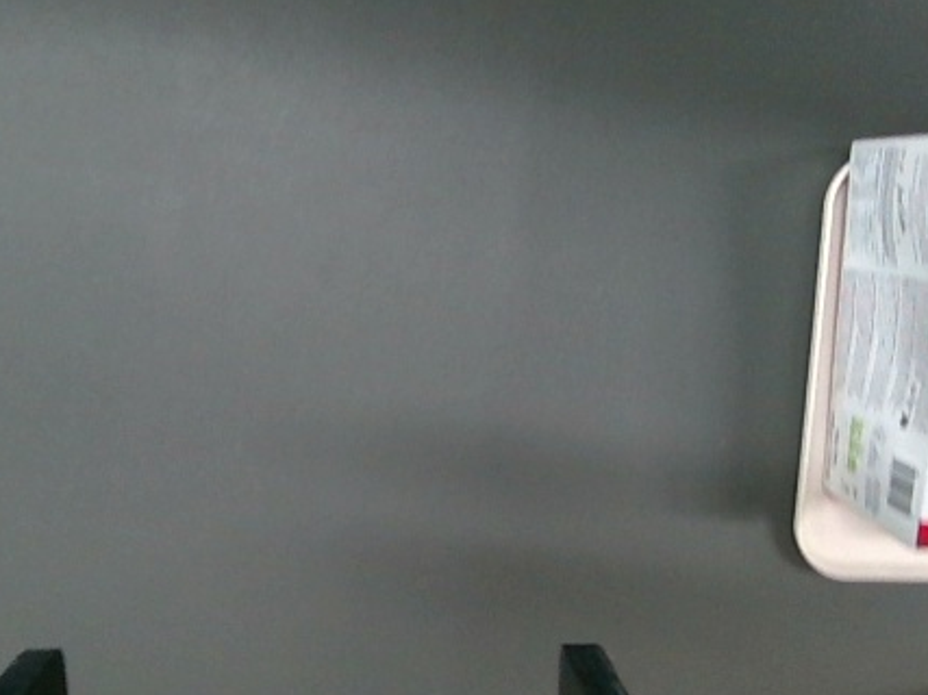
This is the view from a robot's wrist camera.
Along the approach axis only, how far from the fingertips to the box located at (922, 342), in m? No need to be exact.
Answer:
That'd be 0.28 m.
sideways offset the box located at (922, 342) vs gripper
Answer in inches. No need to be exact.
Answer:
Should be 12 in to the right.
